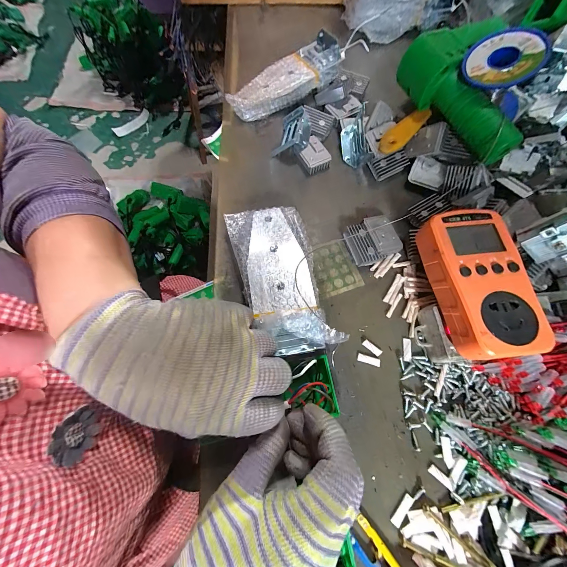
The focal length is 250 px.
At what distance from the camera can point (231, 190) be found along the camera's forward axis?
12.06 inches

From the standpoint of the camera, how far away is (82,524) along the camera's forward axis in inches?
5.50

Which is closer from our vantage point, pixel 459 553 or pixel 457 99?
pixel 459 553

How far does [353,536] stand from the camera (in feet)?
0.647

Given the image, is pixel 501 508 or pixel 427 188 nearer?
pixel 501 508

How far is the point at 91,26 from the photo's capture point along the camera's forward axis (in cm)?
113.9

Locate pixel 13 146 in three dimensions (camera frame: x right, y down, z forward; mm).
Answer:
(-216, -110, 197)

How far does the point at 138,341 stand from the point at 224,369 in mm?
53

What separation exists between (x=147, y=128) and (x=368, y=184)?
1430 millimetres

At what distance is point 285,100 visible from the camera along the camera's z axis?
33.1 cm

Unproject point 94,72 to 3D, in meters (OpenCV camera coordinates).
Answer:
(-1.003, -1.120, 1.303)

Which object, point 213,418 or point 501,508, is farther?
point 501,508

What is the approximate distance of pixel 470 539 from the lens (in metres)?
0.196

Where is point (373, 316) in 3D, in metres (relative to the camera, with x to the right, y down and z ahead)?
(0.094, 0.034, 0.257)

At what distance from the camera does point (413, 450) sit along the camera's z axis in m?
0.220

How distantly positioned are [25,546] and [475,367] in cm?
32.4

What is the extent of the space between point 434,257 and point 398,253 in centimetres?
5.7

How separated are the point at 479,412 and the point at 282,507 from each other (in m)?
0.199

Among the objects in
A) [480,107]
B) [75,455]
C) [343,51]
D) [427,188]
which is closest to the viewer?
[75,455]

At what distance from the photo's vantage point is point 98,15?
3.651 feet

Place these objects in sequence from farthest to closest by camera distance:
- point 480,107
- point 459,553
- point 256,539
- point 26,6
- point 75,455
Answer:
point 26,6 → point 480,107 → point 459,553 → point 75,455 → point 256,539

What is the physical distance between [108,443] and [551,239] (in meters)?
0.386

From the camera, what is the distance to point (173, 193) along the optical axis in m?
0.979
